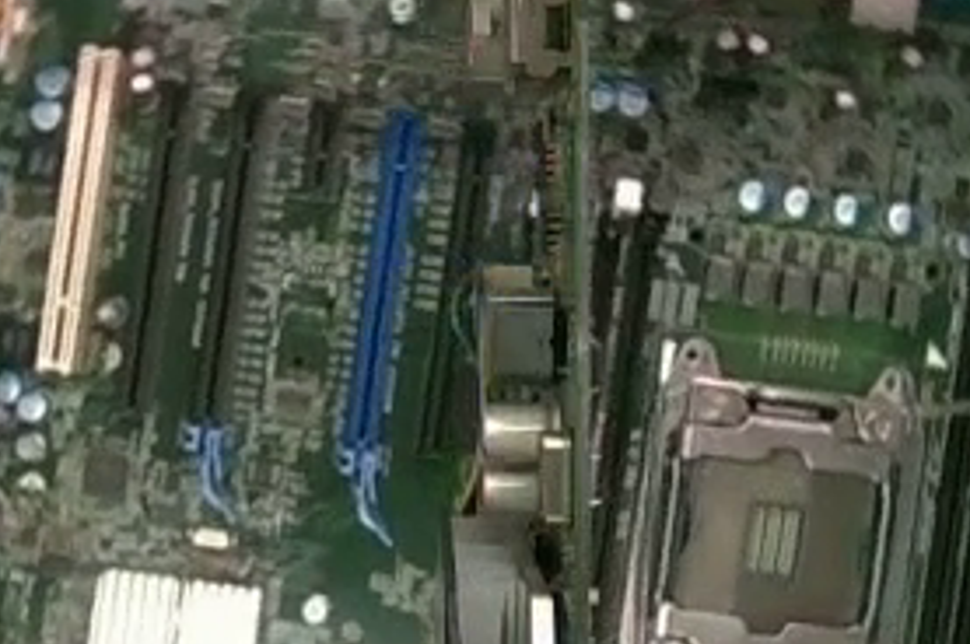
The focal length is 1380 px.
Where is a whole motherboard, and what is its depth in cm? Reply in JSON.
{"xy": [257, 225], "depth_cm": 37.2}
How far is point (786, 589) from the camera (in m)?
0.375
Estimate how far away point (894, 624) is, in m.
0.377
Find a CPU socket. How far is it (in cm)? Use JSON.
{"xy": [779, 505], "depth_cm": 37.5}
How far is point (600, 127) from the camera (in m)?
0.376
